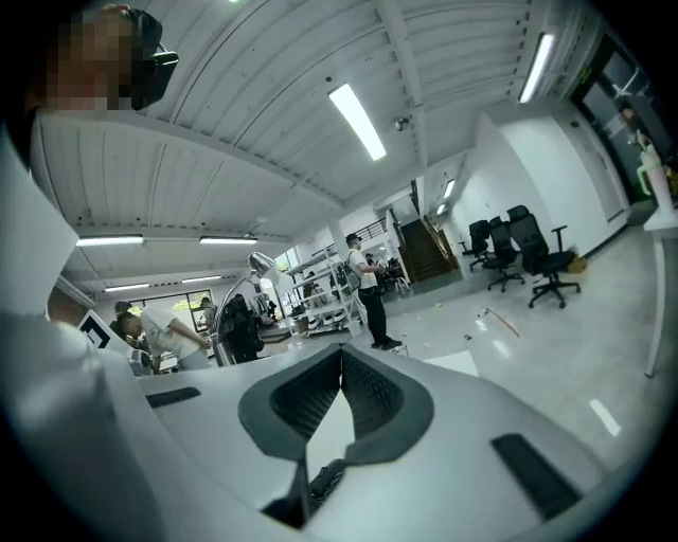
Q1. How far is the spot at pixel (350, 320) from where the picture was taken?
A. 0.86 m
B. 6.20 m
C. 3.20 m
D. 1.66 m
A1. C.

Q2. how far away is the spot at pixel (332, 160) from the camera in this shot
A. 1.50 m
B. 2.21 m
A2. B.

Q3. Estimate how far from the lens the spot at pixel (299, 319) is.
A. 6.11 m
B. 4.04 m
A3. B.

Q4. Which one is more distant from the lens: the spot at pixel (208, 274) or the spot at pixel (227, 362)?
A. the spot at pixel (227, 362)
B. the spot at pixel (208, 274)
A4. B.

